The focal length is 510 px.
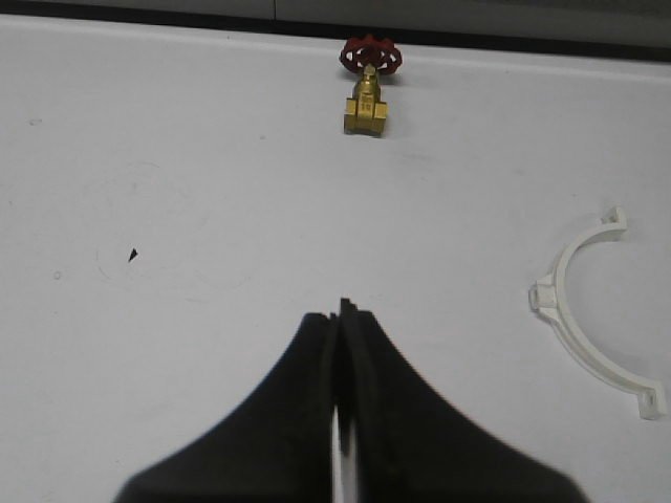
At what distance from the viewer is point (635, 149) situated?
0.441m

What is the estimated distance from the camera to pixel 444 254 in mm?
388

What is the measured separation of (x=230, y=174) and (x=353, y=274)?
0.426 ft

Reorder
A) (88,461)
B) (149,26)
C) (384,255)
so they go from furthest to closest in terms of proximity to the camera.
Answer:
(149,26)
(384,255)
(88,461)

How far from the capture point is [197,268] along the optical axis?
1.224 feet

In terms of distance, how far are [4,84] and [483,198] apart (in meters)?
0.416

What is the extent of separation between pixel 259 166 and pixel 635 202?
0.999ft

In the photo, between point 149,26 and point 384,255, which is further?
point 149,26

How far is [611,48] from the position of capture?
49.5cm

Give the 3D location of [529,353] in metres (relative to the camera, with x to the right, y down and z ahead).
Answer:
(0.133, 0.086, 0.355)

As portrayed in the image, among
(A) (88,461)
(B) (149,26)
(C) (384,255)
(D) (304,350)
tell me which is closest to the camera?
(D) (304,350)

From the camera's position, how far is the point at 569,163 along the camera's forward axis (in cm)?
43.2

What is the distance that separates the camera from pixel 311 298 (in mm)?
367

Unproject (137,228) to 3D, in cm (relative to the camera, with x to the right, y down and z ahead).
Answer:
(-14.8, 0.1, 38.6)

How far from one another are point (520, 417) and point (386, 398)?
0.293m

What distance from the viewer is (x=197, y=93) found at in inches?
17.72

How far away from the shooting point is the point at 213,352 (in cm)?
34.5

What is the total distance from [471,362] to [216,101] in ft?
0.974

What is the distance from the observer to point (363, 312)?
125mm

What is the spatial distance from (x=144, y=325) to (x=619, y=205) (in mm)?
371

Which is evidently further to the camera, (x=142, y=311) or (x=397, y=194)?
(x=397, y=194)

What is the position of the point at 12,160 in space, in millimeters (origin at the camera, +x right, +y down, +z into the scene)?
(-256, -53, 409)

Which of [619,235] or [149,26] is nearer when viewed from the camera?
[619,235]
